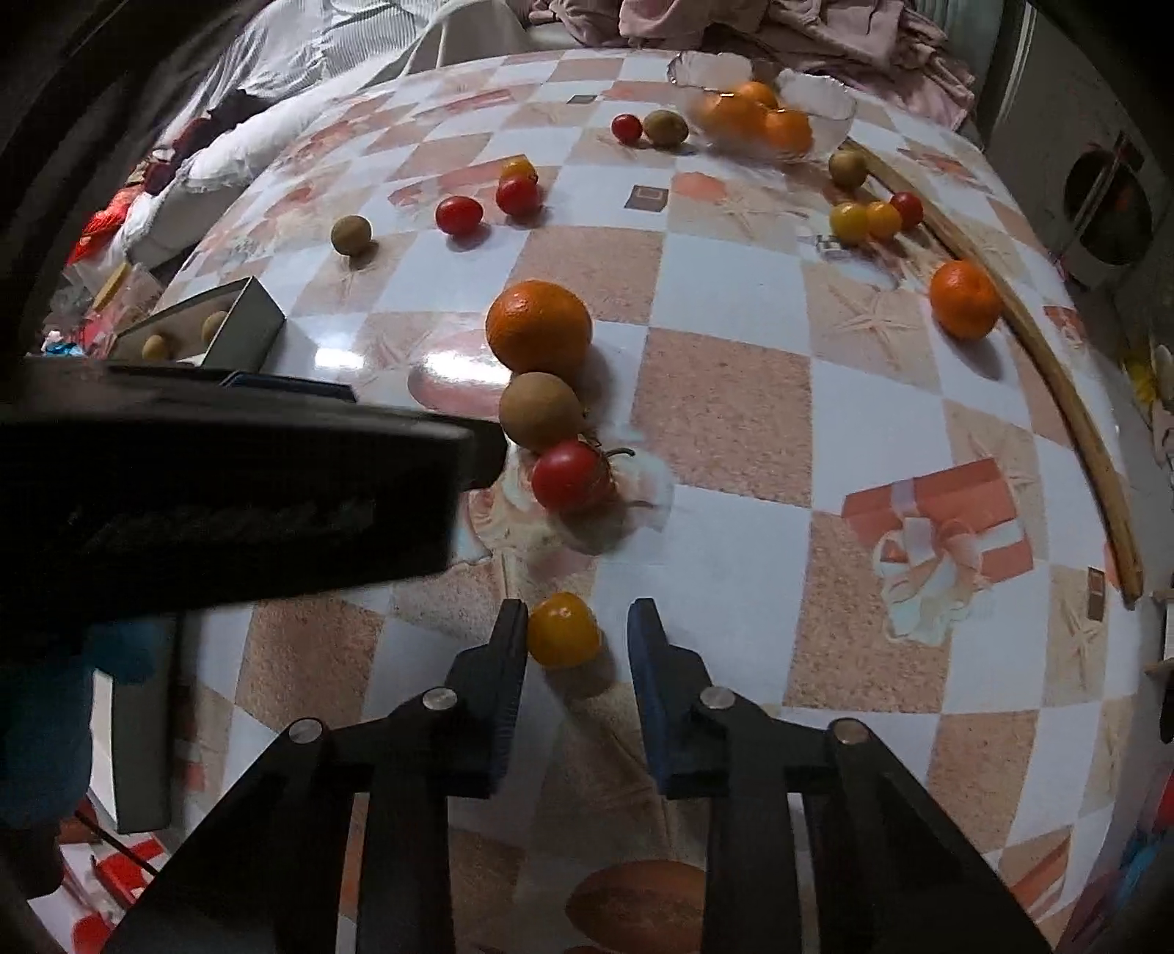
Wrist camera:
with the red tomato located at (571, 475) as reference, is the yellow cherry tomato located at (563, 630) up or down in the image down
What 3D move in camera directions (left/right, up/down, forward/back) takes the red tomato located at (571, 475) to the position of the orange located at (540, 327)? 0.4 inches to the left, 1.9 inches up, 0.3 inches forward
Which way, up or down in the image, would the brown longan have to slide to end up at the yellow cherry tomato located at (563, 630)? down
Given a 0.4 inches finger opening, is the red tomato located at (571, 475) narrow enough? no
